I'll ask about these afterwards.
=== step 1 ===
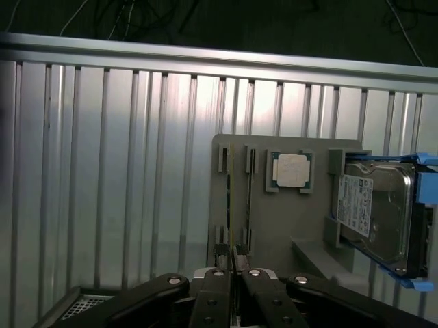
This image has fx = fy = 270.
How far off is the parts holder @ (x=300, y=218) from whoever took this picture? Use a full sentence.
The camera is separated from the parts holder @ (x=300, y=218) by 14.6 in.
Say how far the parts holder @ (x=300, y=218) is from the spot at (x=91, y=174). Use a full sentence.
The distance separating the parts holder @ (x=300, y=218) and the spot at (x=91, y=174) is roughly 11.7 in.
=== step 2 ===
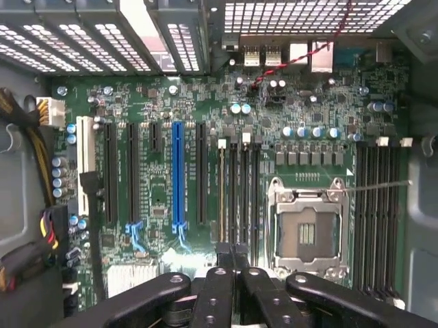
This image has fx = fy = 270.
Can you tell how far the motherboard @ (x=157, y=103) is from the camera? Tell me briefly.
From the lens, the motherboard @ (x=157, y=103) is about 9.5 in away.
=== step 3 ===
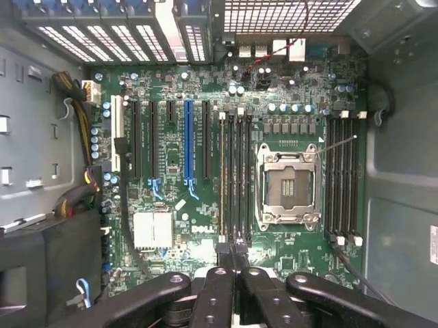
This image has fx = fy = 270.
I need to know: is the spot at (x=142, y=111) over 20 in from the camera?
nope
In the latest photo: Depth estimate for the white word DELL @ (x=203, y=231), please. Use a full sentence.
The white word DELL @ (x=203, y=231) lies at roughly 12.7 in from the camera.
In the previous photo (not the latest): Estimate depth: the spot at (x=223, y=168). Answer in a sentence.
The distance from the camera to the spot at (x=223, y=168) comes out to 9.6 in.
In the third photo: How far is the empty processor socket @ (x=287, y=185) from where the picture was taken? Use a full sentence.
The range from the camera to the empty processor socket @ (x=287, y=185) is 12.4 in.
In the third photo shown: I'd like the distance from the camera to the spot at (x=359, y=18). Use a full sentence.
The distance between the lens and the spot at (x=359, y=18) is 9.1 in.
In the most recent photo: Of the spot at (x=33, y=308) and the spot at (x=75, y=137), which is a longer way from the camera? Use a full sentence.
Between the spot at (x=33, y=308) and the spot at (x=75, y=137), the greater distance from the camera belongs to the spot at (x=75, y=137).
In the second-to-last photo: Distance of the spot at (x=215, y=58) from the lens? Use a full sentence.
Looking through the camera, the spot at (x=215, y=58) is about 9.2 in away.
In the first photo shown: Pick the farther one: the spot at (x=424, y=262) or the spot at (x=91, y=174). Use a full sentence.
Between the spot at (x=91, y=174) and the spot at (x=424, y=262), the one that lies farther from the camera is the spot at (x=91, y=174).
